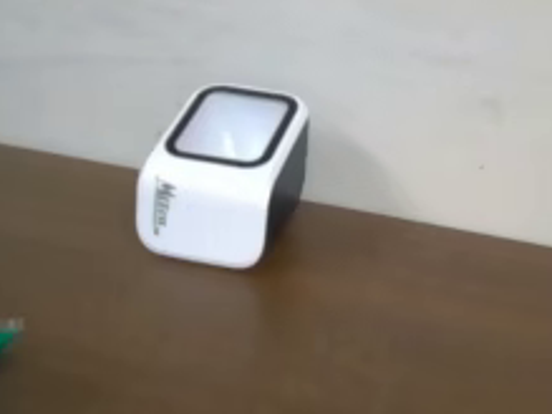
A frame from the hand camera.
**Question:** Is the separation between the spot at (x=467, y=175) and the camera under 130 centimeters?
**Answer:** yes

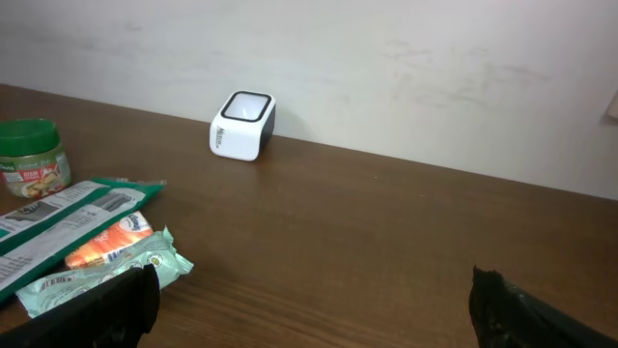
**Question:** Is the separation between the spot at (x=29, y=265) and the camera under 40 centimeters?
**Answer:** yes

